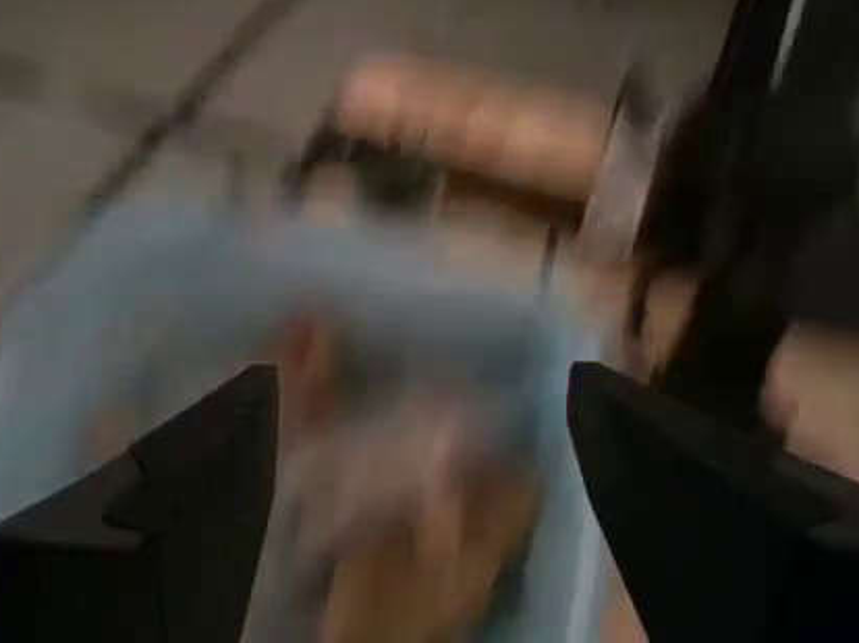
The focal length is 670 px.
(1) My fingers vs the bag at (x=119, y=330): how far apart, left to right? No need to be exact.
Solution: The lateral shift required before the jaws line up with the bag at (x=119, y=330) is 5 inches to the left.
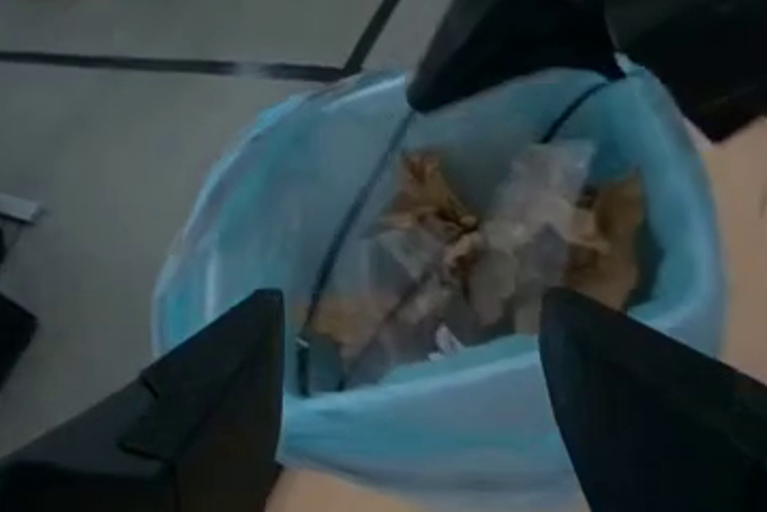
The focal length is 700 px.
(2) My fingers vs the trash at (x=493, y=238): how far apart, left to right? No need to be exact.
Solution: The lateral shift required before the jaws line up with the trash at (x=493, y=238) is 2 inches to the right.
